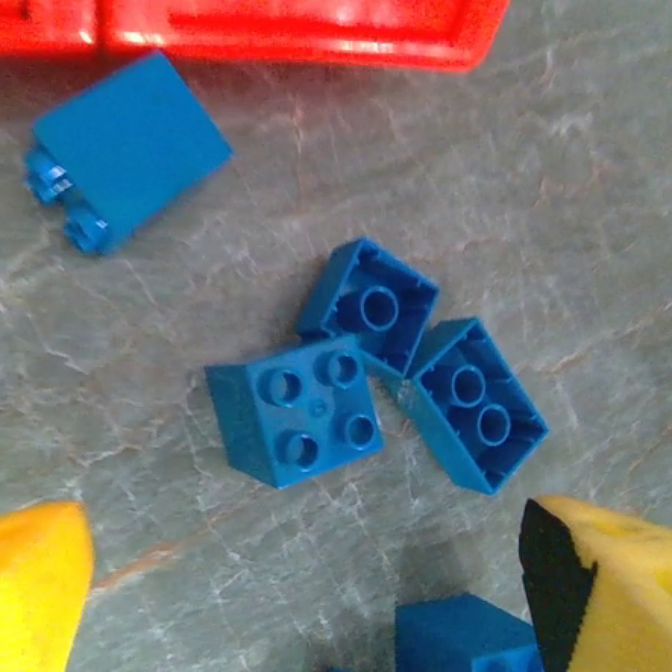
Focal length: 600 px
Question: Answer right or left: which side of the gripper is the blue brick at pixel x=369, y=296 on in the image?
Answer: Right.

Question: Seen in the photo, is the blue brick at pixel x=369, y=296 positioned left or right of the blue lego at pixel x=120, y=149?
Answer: Right.

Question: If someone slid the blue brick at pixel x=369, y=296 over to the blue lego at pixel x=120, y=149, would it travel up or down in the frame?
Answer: Up.

